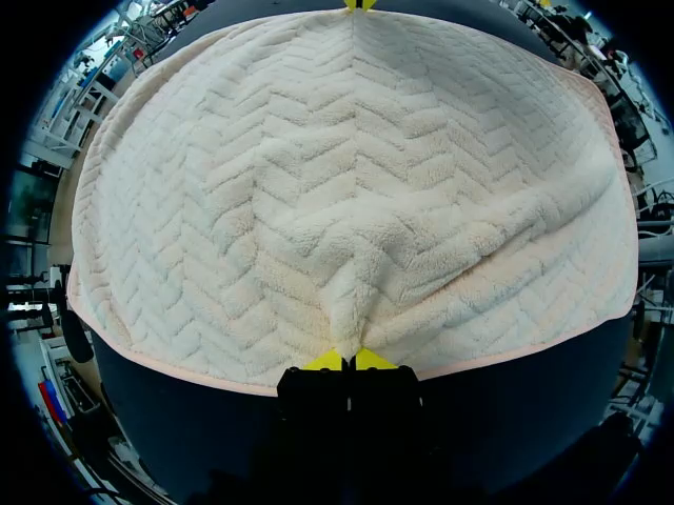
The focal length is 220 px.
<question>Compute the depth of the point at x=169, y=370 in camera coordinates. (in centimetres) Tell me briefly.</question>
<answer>The point at x=169, y=370 sits about 9.7 cm away.</answer>
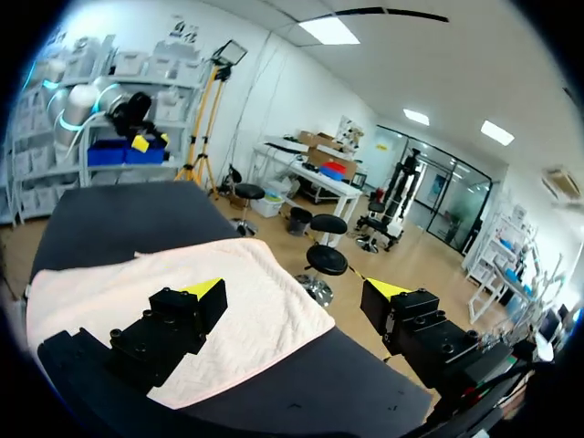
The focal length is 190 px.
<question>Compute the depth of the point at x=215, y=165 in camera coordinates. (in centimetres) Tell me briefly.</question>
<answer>The point at x=215, y=165 sits about 237.6 cm away.</answer>
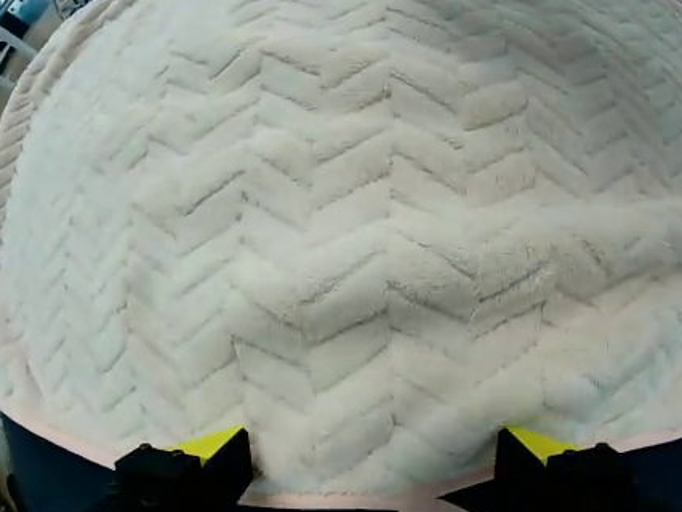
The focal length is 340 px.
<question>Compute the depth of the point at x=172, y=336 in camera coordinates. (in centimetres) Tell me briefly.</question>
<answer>The point at x=172, y=336 sits about 10.9 cm away.</answer>
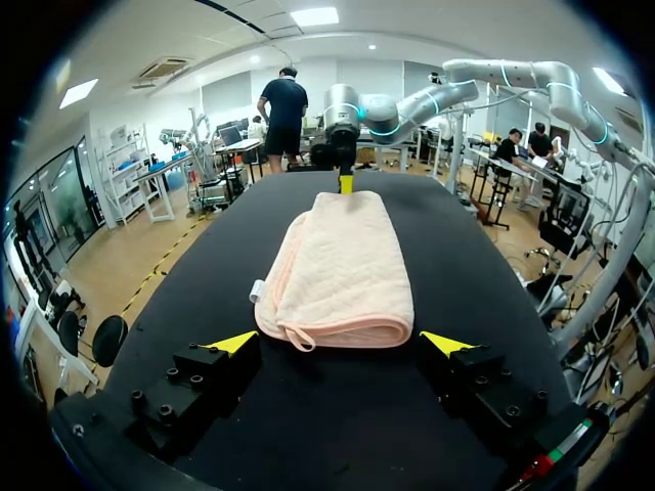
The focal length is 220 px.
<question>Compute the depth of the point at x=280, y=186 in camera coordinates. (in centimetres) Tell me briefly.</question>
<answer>The point at x=280, y=186 sits about 65.5 cm away.</answer>
